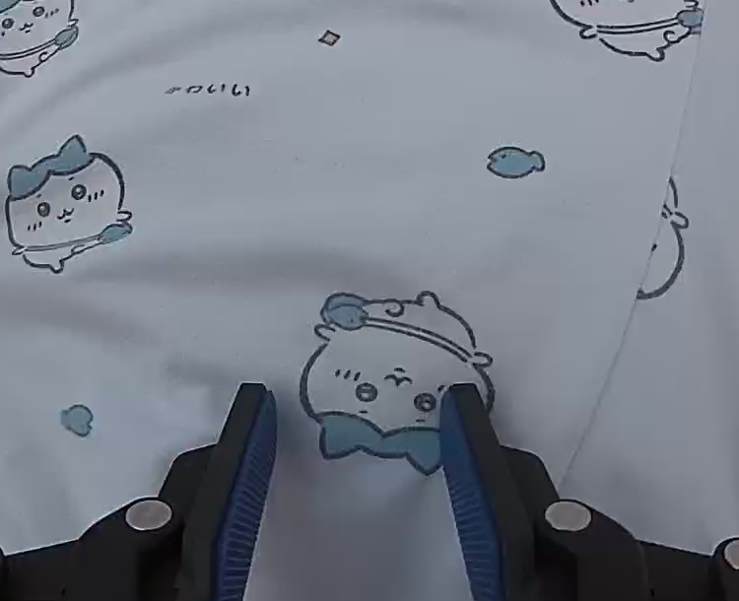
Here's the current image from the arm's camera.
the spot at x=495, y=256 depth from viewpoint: 12.8 cm.
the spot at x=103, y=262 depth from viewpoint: 14.2 cm.
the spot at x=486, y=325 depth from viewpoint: 12.6 cm.
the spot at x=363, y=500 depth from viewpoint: 12.3 cm.
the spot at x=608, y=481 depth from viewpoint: 11.7 cm.
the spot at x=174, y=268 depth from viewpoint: 13.8 cm.
